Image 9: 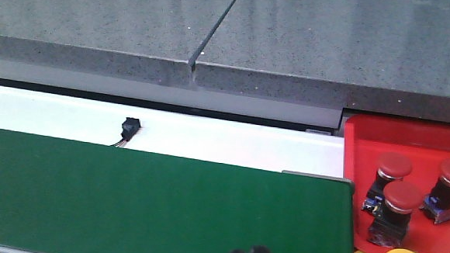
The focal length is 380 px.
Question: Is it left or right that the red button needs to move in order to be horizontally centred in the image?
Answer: Left

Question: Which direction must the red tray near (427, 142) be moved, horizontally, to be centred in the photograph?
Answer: Left

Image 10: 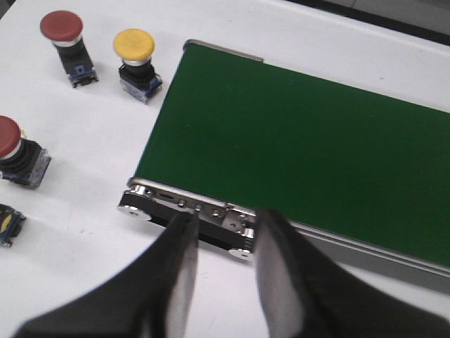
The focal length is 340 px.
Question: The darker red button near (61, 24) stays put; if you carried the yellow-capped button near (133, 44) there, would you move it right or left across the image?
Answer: Left

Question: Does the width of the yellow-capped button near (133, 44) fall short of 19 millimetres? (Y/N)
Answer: N

